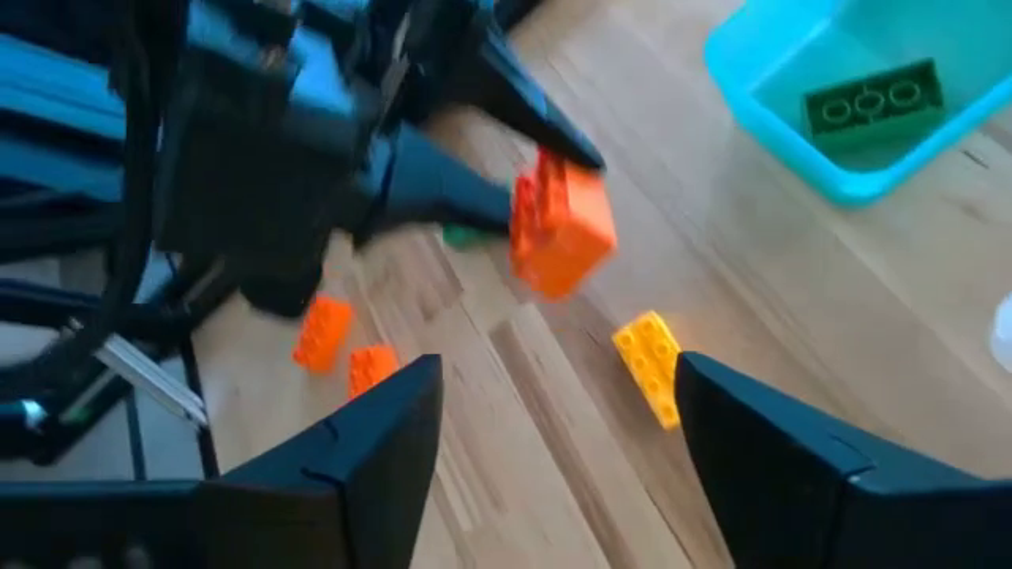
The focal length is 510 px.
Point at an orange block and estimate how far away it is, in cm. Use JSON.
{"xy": [328, 316], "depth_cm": 44.6}
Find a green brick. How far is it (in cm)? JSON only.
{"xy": [883, 108], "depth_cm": 29.0}
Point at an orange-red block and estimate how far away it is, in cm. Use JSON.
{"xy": [373, 361], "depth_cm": 41.1}
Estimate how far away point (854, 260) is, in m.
0.291
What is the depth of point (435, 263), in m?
0.430
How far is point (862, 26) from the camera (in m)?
0.319
